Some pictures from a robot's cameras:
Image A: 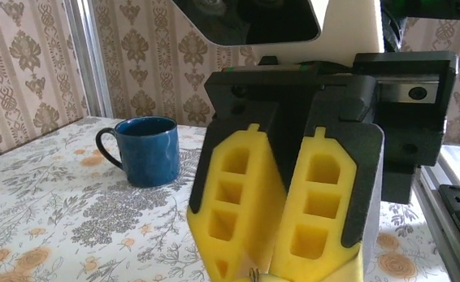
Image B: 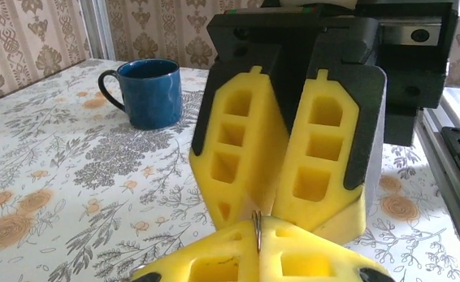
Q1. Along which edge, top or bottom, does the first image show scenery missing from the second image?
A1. top

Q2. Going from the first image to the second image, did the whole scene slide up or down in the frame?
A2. up

